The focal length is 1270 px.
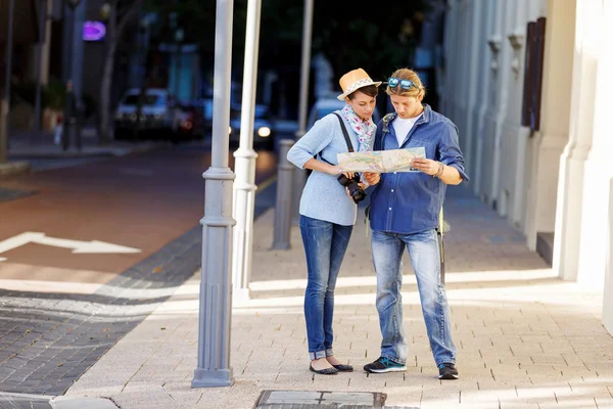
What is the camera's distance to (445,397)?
6812mm

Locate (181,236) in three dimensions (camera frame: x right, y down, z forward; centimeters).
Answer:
(-155, 40, 1568)

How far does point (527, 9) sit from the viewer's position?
17219 millimetres

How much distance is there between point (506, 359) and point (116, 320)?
3278mm

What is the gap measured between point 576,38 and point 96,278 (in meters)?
5.10

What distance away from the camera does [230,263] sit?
7.18 metres

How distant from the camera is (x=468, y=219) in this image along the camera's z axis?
18.9 m

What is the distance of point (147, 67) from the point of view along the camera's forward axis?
5578 centimetres

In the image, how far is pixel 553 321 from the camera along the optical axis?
31.5 feet

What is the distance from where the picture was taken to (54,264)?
1234 centimetres

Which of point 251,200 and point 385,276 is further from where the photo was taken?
point 251,200

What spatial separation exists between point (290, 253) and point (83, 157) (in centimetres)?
1901

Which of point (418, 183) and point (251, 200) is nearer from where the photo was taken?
point (418, 183)

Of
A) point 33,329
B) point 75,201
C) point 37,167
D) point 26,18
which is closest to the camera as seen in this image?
point 33,329

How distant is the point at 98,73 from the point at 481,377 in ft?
178

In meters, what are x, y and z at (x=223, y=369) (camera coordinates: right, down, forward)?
(-0.47, 0.93, 7.14)

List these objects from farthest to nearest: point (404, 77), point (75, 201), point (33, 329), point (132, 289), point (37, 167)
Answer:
point (37, 167) > point (75, 201) > point (132, 289) > point (33, 329) > point (404, 77)

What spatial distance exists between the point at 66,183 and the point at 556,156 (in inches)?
436

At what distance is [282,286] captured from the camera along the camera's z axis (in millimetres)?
11461

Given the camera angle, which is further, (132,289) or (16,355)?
(132,289)

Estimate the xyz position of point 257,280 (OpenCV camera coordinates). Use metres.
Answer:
(-0.45, 0.71, 11.89)

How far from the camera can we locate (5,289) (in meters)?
10.7

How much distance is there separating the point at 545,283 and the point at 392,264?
4.73m
